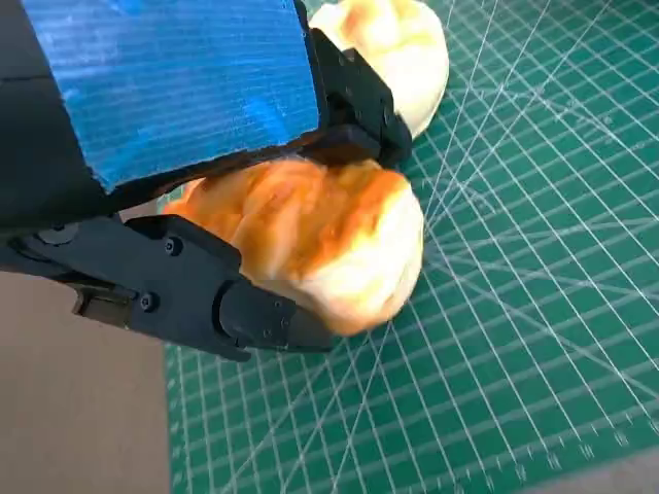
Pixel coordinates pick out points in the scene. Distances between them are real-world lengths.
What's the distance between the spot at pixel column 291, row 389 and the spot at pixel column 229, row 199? About 7.6 cm.
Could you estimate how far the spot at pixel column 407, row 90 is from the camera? About 15.8 cm.
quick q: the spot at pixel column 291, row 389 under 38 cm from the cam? Yes.
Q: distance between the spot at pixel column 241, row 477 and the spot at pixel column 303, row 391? About 3.7 cm.
